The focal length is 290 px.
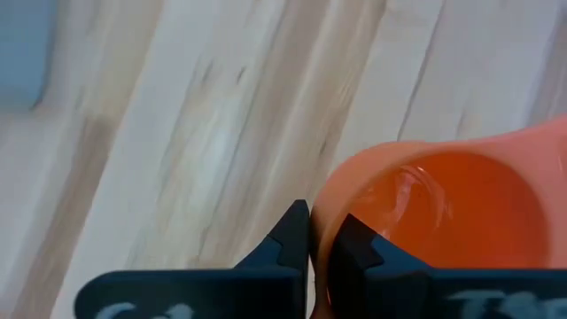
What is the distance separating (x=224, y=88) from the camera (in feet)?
0.776

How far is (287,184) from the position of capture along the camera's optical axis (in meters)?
0.232

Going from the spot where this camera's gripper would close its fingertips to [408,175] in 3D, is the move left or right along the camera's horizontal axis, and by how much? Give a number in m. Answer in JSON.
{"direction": "right", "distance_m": 0.042}

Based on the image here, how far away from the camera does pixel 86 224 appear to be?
0.235m

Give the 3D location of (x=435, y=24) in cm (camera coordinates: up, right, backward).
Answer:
(11.3, 12.3, -23.4)

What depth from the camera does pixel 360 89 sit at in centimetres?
23.3

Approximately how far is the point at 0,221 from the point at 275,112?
24.6 cm

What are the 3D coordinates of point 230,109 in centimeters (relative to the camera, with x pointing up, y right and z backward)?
(4.3, -4.5, -23.6)

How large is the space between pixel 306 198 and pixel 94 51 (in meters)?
0.218

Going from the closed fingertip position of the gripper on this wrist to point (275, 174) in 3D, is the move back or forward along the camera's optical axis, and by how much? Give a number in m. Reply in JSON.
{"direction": "forward", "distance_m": 0.123}

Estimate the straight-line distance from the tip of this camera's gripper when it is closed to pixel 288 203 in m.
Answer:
0.123

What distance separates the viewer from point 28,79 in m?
0.222

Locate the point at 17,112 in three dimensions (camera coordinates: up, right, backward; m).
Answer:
(0.041, -0.218, -0.230)

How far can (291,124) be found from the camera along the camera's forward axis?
0.767 feet

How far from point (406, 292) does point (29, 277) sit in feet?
1.015

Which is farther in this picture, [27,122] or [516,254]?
[27,122]

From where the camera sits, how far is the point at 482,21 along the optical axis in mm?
233

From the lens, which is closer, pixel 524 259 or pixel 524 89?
pixel 524 259

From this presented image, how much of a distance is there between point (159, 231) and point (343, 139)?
0.168 m

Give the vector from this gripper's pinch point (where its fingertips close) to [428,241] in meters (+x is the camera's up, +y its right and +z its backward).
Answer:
(-0.015, 0.051, -0.012)

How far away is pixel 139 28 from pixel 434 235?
264 mm

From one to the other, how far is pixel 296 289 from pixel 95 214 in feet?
0.842

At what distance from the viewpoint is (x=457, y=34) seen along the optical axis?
9.16 inches

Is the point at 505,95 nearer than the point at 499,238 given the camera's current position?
No

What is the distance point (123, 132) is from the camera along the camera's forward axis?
237 mm
